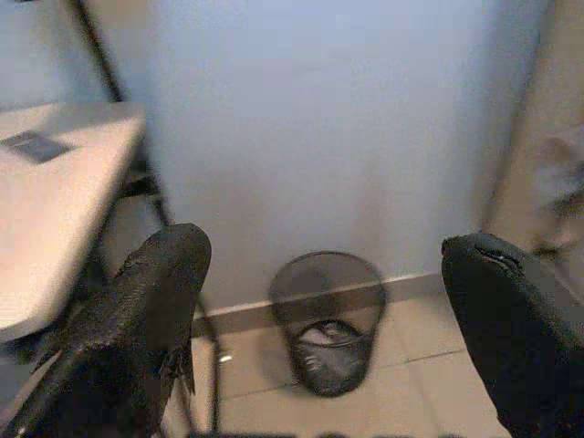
Operator: Could you estimate how far the bin at pixel column 328, row 319 is from the camera? [millimetres] Number only.
Robot: 982
Operator: Could you estimate how far pixel column 57, row 180 is from the camera? [millimetres] Number only.
Robot: 450
Operator: Could you estimate how far pixel column 537, row 304 is from the camera? [millimetres] Number only.
Robot: 67
